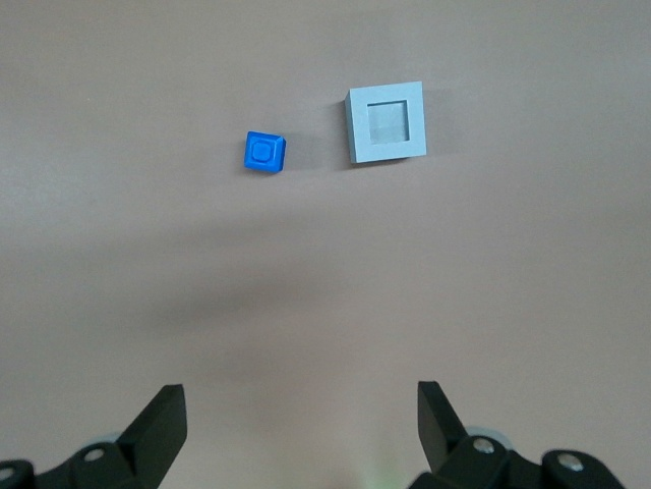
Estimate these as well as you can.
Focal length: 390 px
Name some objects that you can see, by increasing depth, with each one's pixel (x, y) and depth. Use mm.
- blue cube: [263, 152], 494 mm
- light blue square box: [386, 122], 499 mm

